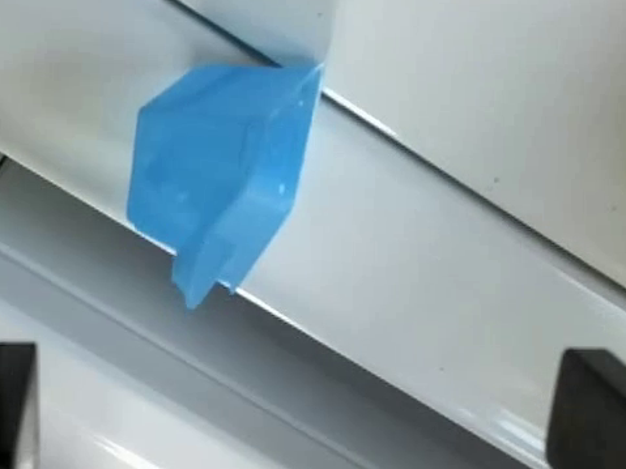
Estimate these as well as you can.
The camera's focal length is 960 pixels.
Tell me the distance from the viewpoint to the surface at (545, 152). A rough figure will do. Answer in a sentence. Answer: In this image, the depth of the surface at (545, 152) is roughly 377 millimeters.
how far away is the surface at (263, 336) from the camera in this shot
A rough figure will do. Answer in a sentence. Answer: In camera coordinates, the surface at (263, 336) has a depth of 498 millimeters.
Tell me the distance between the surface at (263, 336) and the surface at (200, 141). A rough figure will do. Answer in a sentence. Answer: The surface at (200, 141) lies at a distance from the surface at (263, 336) of about 213 millimeters.
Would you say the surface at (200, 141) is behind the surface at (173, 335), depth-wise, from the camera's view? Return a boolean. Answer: False
